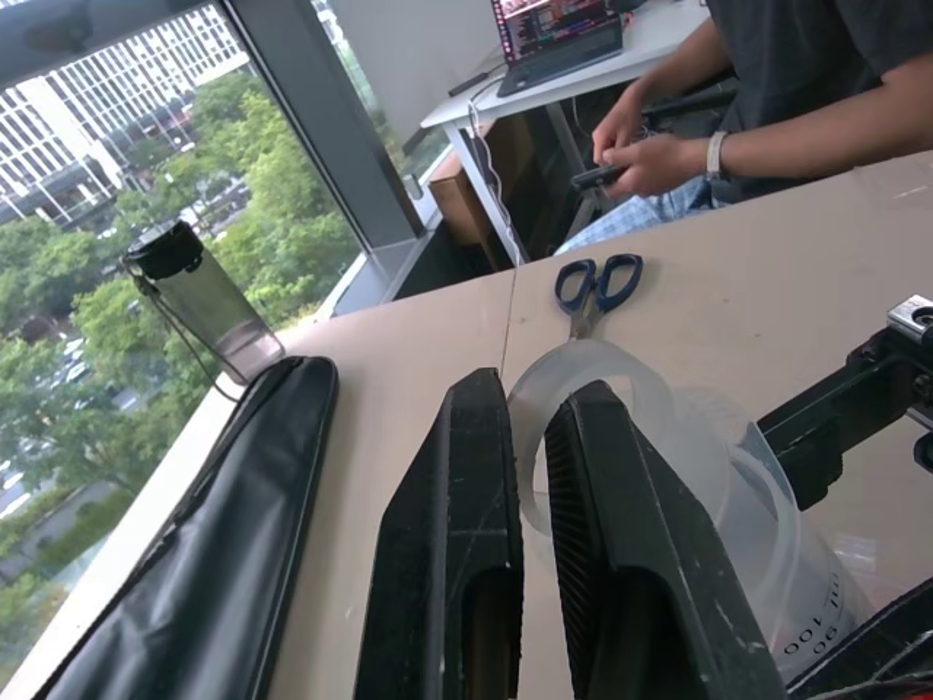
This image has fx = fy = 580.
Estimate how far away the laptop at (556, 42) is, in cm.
98.3
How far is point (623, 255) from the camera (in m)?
0.477
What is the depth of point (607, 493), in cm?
6.6
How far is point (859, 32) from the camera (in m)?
0.503
